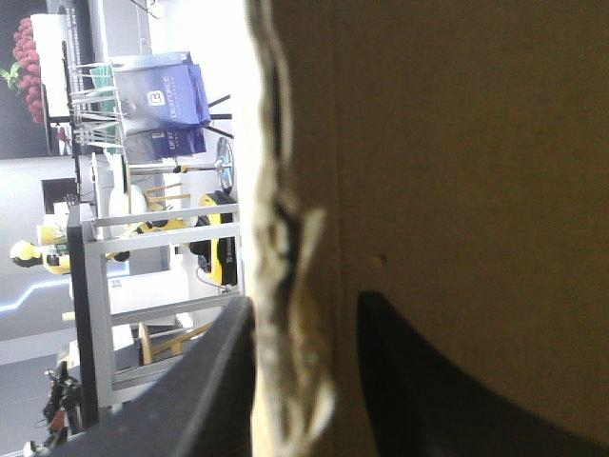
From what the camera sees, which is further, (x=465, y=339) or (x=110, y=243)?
(x=110, y=243)

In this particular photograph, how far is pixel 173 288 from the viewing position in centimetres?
512.7

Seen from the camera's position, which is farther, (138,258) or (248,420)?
(138,258)

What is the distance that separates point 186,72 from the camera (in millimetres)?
2980

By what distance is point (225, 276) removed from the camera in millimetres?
4755

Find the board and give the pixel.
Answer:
[457, 143]

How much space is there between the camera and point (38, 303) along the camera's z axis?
4796 millimetres

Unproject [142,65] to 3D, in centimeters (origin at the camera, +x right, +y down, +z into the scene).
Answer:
(-97.1, -85.8, 290.3)

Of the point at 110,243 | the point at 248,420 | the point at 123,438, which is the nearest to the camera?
the point at 123,438

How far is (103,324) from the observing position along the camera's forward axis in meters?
2.344

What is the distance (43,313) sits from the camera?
4828mm

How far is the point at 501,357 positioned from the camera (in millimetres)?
121

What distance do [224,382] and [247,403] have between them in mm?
27

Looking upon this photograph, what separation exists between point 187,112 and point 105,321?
55.87 inches

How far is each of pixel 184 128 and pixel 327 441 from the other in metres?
3.258

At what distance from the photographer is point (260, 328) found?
112mm

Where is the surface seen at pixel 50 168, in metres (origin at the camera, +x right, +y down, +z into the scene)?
(-2.359, -0.350, 4.486)

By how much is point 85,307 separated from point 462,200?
2.439m
